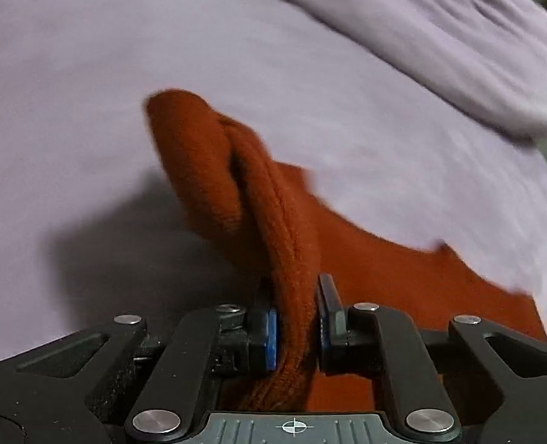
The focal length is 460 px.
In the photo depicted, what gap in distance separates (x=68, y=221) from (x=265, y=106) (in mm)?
229

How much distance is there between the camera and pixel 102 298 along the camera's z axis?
233 millimetres

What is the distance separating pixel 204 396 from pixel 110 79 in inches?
11.92

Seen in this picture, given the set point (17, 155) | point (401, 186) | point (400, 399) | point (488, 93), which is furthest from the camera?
point (488, 93)

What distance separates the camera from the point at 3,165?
0.234m

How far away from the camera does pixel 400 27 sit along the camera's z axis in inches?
24.78

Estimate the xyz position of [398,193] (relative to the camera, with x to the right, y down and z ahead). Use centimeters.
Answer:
(12.8, -2.8, 46.4)

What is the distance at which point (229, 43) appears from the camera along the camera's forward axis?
1.453 ft

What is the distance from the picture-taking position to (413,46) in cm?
64.4

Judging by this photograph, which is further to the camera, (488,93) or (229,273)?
(488,93)

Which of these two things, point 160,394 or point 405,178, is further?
point 405,178

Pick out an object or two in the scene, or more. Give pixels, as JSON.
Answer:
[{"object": "sweater", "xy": [285, 237]}]

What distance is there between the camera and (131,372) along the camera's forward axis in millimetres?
84

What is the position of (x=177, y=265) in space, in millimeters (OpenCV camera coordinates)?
(-57, 27, 274)

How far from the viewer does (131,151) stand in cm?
29.9

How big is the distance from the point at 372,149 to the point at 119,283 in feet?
1.077

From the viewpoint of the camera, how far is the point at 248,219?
0.484 feet

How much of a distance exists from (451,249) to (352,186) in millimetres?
119
